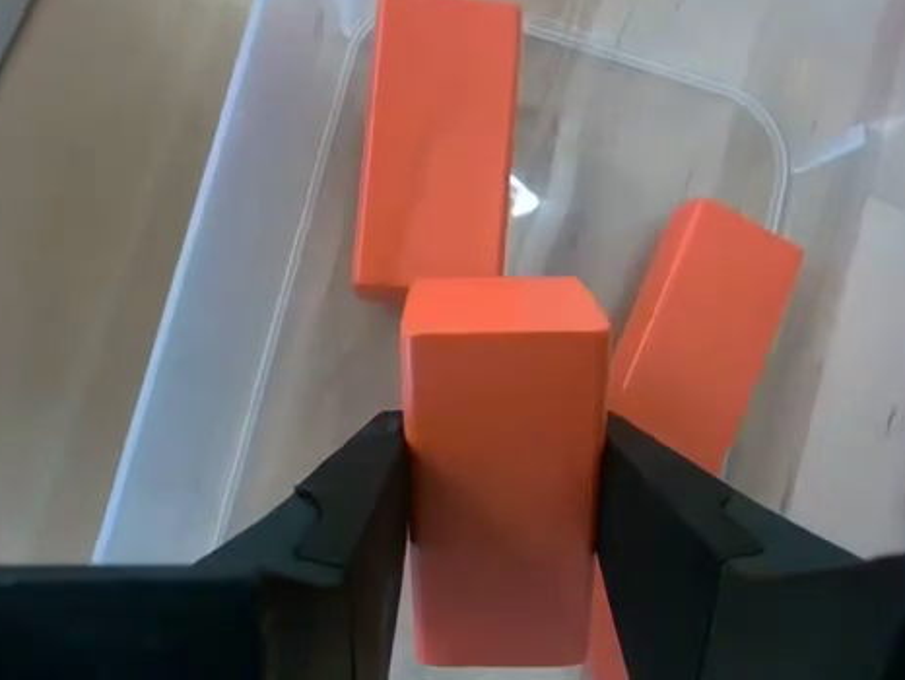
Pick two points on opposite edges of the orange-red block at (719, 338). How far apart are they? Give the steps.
Physical span ≈ 3.2 cm
Opposite edges: (635, 305), (765, 357)
Span in pixels = √((765 − 635)² + (357 − 305)²) = 140 px
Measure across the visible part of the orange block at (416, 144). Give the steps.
Physical span ≈ 2.9 cm
Opposite edges: (365, 140), (510, 152)
Span in pixels = √((510 − 365)² + (152 − 140)²) = 145 px
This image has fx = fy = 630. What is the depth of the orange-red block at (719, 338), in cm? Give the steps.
Depth = focal length × physical span / span in pixels = 630 × 3.2 / 140 = 14.4 cm
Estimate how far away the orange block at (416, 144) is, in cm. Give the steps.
Depth = focal length × physical span / span in pixels = 630 × 2.9 / 145 = 12.6 cm
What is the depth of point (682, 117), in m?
0.165
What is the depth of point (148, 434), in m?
0.146
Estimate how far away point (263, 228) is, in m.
0.151
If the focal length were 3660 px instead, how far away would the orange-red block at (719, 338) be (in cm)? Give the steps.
Depth = focal length × physical span / span in pixels = 3660 × 3.2 / 140 = 83.7 cm
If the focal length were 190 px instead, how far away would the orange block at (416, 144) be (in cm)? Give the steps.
Depth = focal length × physical span / span in pixels = 190 × 2.9 / 145 = 3.8 cm
